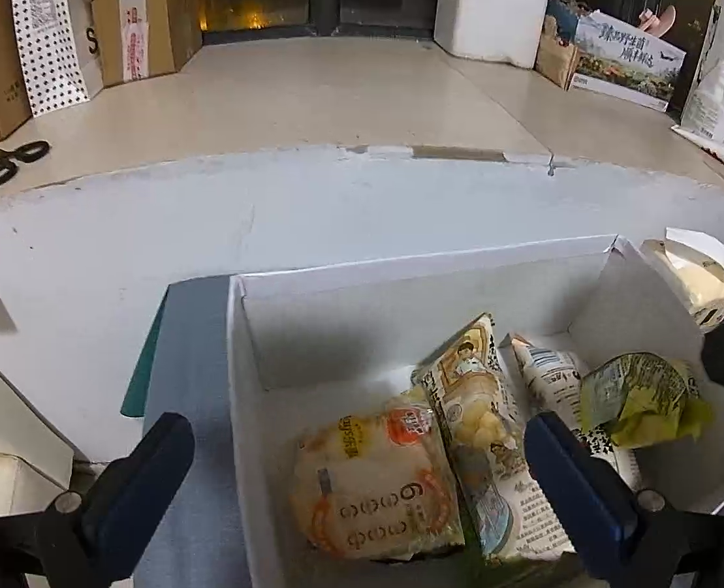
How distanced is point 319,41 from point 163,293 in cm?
53.9

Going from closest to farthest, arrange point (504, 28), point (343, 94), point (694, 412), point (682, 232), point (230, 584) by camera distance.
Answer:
point (694, 412) < point (230, 584) < point (682, 232) < point (343, 94) < point (504, 28)

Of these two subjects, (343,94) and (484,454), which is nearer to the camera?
(484,454)

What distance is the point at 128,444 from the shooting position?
2.071 feet

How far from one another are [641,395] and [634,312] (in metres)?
0.091

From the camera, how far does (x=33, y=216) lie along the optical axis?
0.935 ft

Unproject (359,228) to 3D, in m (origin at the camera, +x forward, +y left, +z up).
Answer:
(0.365, 0.002, 0.060)

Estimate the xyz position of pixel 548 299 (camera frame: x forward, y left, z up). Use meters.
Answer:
(0.291, -0.146, -0.004)

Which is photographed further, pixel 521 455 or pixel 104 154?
pixel 104 154

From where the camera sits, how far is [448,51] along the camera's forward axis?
1.974ft

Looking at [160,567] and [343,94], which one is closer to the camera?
[160,567]

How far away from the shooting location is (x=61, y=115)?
15.74 inches

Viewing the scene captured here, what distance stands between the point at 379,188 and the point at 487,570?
0.295 m

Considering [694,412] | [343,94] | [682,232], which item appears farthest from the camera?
[343,94]

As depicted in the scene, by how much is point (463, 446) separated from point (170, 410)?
217 mm

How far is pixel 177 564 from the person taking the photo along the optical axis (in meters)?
0.195

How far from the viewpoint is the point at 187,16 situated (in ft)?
1.644

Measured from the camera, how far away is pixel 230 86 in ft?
1.402

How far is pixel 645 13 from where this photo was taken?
1.636ft

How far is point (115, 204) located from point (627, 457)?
446 millimetres

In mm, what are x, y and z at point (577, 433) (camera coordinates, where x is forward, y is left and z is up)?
(228, -143, -92)

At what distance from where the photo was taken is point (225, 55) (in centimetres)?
55.6

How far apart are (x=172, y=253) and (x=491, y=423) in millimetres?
310
